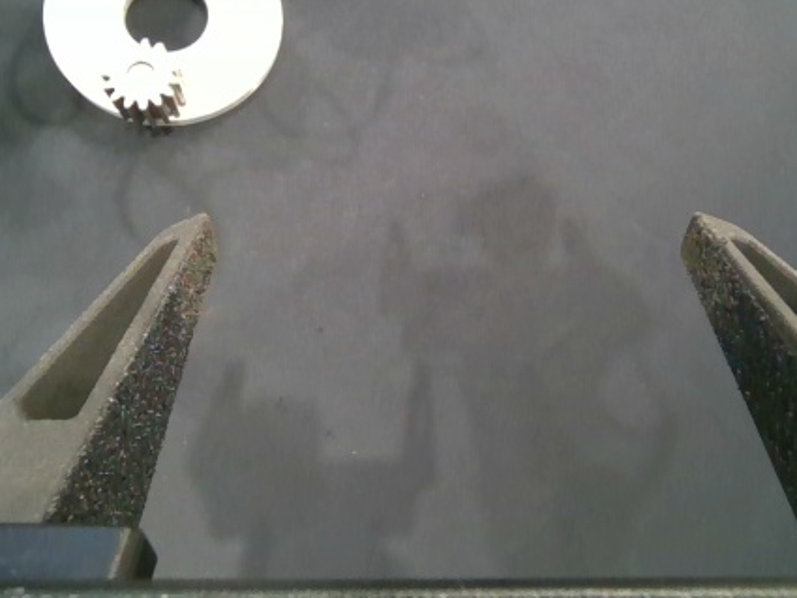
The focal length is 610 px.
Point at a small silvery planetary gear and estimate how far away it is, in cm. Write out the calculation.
Pixel: (145, 89)
Edges: (127, 64), (175, 117)
Span in pixels = sqrt((175 - 127)^2 + (117 - 64)^2) = 72 px
True span ≈ 4.1 cm
Distance from the camera = focal length * true span / span in pixels = 610 * 4.1 / 72 = 34.7 cm
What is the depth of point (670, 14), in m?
0.430
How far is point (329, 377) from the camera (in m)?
0.347
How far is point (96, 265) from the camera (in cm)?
34.0
